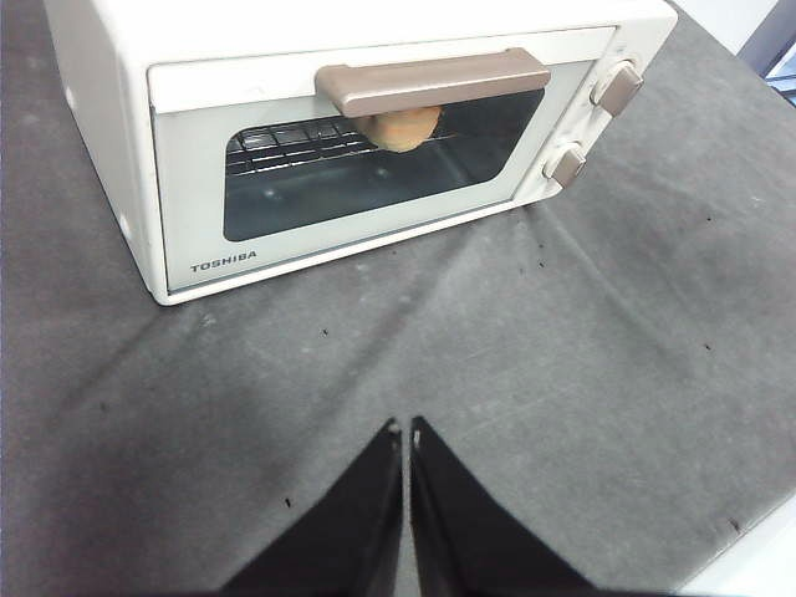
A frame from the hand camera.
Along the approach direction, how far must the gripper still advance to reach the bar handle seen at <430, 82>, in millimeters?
Around 184 mm

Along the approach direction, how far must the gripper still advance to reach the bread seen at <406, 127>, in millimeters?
Around 263 mm

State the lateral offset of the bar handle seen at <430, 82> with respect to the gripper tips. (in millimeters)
Right: 12 mm

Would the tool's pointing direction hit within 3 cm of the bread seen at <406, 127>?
Nope

